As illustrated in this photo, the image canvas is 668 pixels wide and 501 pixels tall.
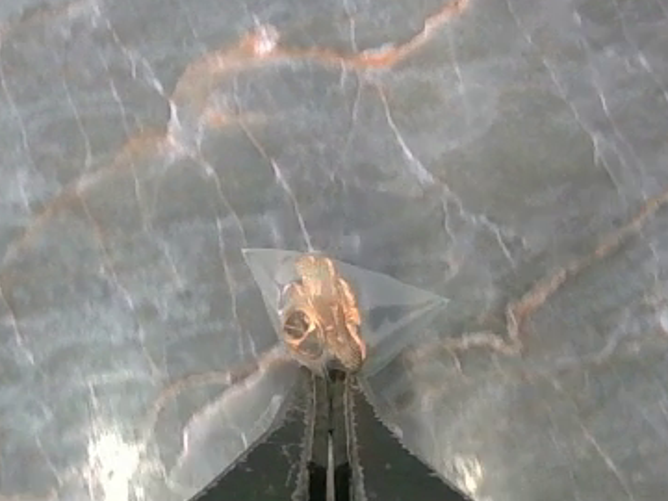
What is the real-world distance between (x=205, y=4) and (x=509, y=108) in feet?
0.227

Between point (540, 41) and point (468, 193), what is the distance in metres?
0.037

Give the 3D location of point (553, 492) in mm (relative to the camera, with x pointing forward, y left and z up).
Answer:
(153, -48, -52)

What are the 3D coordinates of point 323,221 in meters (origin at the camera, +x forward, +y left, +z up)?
(0.157, 0.002, 0.006)

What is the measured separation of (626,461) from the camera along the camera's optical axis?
15.4 centimetres

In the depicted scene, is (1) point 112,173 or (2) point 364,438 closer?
(2) point 364,438

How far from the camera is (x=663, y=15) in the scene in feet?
0.525

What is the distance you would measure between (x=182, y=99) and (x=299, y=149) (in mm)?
27

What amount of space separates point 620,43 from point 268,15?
0.077 m

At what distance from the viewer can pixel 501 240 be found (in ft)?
0.514

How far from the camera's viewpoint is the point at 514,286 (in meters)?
0.156

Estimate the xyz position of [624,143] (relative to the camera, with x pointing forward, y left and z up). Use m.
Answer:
(0.158, -0.063, 0.023)

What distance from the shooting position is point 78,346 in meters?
0.155

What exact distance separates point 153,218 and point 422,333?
0.206ft

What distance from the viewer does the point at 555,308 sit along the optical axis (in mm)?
156

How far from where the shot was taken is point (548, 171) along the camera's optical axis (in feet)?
0.517

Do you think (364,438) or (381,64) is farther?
(381,64)

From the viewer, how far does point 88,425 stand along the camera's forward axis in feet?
0.503

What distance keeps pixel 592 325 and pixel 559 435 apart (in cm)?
2.5

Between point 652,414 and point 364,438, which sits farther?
point 652,414

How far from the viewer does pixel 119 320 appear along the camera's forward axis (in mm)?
155
